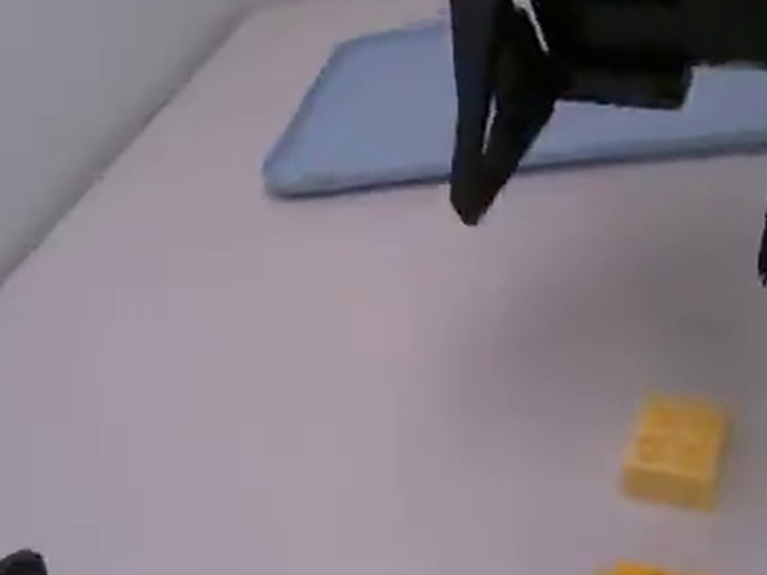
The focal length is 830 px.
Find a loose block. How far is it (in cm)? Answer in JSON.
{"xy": [676, 448], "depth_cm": 30.9}
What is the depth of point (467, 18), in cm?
27.1
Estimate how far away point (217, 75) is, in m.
0.794
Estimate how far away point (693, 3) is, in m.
0.257
